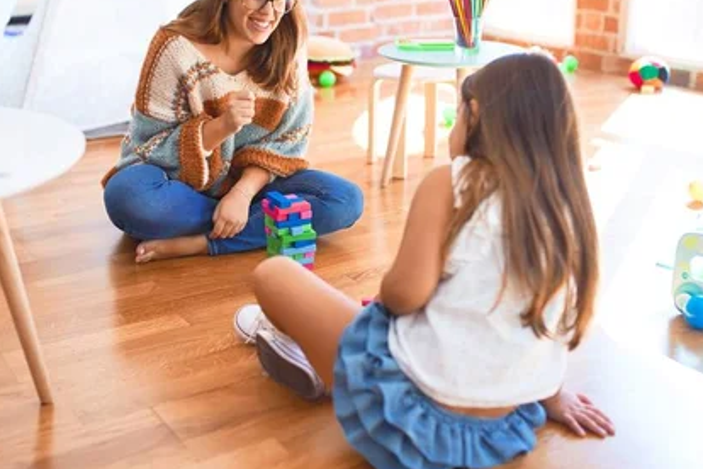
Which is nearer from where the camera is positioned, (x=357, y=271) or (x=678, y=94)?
(x=357, y=271)

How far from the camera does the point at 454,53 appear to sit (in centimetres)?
224

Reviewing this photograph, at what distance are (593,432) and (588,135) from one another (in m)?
1.71

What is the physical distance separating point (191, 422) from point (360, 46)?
292cm

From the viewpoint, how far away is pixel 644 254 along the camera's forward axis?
1.97 m

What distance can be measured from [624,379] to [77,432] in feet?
2.59

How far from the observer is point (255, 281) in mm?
1362

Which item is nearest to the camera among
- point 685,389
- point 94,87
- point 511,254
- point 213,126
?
point 511,254

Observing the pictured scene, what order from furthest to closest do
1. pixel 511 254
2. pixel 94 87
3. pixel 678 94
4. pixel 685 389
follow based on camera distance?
1. pixel 678 94
2. pixel 94 87
3. pixel 685 389
4. pixel 511 254

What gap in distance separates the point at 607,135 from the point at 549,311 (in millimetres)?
1849

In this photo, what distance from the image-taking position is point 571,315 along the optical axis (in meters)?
1.15

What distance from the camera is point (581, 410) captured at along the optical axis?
4.36ft

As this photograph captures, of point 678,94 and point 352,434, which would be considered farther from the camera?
point 678,94

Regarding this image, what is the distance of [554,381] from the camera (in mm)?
1211

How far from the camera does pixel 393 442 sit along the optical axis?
1160 millimetres

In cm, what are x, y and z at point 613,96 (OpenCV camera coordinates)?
(91, -48, 340)

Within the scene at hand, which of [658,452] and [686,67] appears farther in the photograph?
[686,67]

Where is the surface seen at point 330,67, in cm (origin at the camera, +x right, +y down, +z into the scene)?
(-8, -62, 358)

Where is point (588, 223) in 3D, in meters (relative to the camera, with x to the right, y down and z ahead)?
(0.27, -0.01, 1.13)

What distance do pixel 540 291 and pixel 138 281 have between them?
92cm

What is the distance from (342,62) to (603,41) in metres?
1.04

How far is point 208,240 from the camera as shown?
1909mm

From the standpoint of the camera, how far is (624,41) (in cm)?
375
